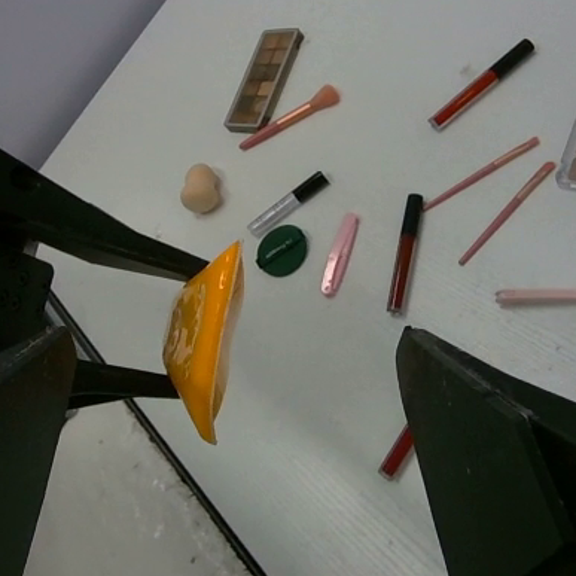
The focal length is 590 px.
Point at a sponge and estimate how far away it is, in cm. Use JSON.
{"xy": [200, 189], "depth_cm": 60.6}
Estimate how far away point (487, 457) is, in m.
0.093
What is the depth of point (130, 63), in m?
0.820
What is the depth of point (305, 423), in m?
0.480
